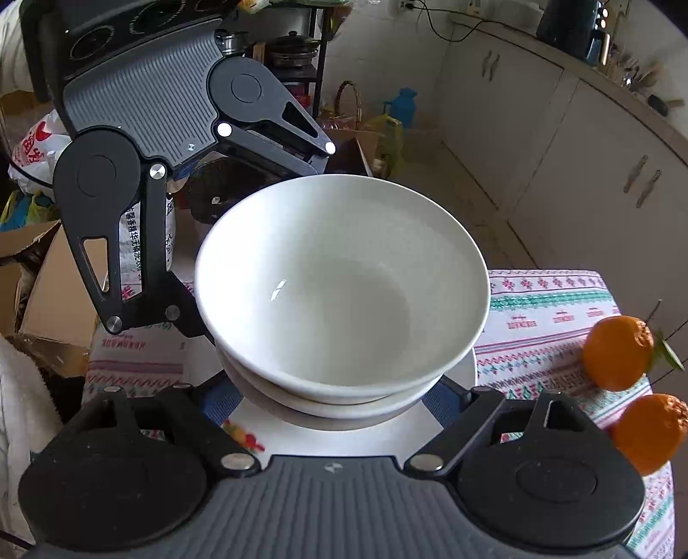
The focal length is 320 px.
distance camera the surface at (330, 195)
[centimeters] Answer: 14.2 centimeters
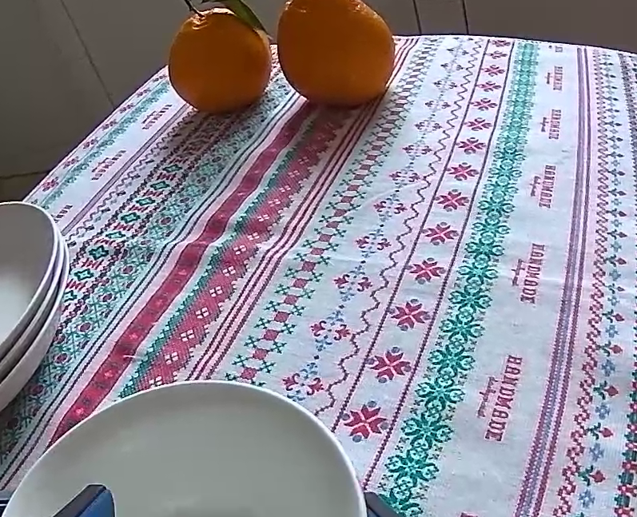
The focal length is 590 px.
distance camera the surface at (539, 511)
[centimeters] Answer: 17.8 centimeters
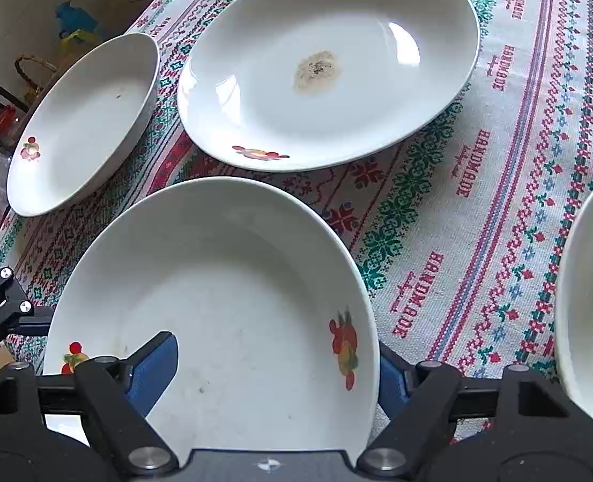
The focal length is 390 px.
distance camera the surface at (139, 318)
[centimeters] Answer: 18.8 centimeters
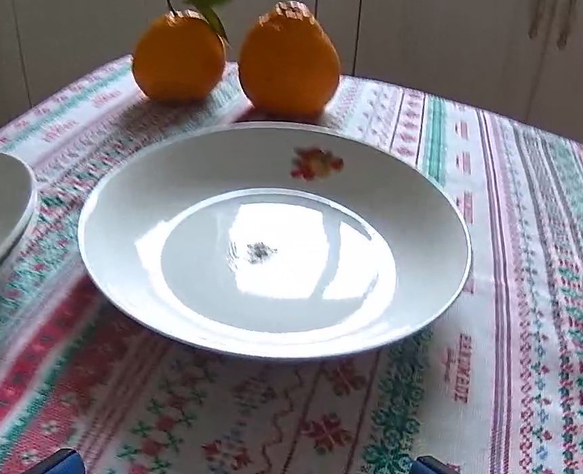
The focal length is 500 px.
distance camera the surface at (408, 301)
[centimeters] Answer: 21.4 centimeters
